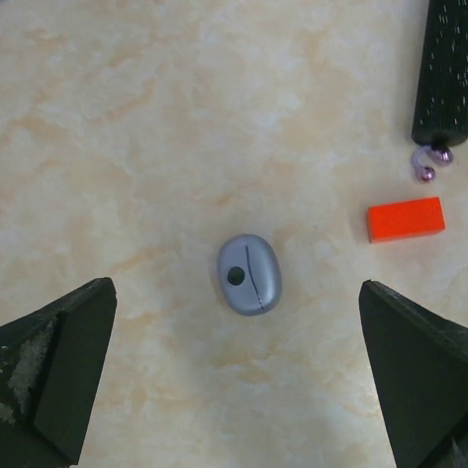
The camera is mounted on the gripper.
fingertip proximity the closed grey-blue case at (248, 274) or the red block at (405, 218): The closed grey-blue case
